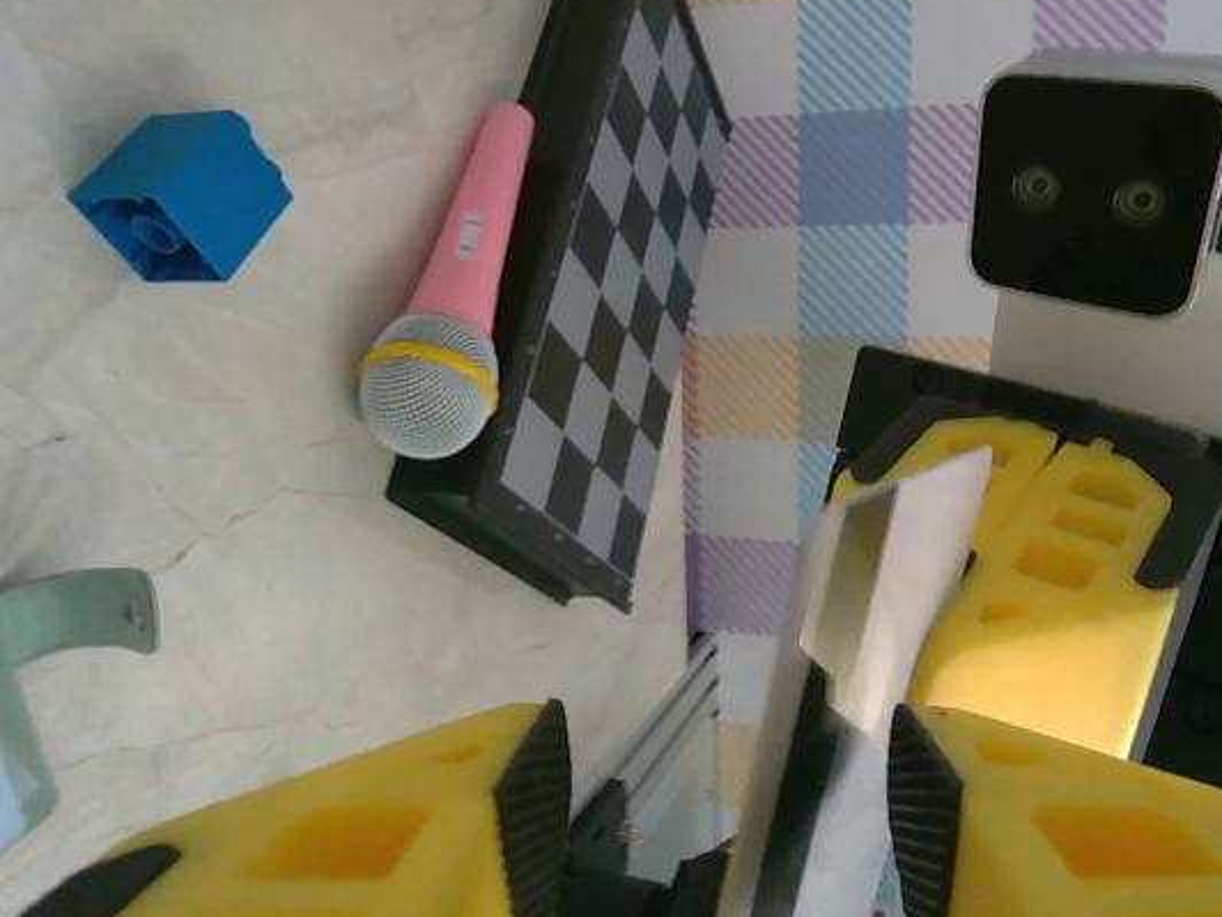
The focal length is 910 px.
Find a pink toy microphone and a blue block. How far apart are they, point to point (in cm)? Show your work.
Pink toy microphone: pixel (430, 373), depth ≈ 33.3 cm
Blue block: pixel (187, 198), depth ≈ 24.1 cm
Difference across the image ≈ 5.7 cm
Depth difference = 33.3 - 24.1 = 9.2 cm
Total distance = sqrt(difference across the image^2 + depth difference^2) = sqrt(5.7^2 + 9.2^2) = 10.8 cm
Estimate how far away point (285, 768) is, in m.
0.326
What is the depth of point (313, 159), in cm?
32.6
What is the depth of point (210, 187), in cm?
24.7
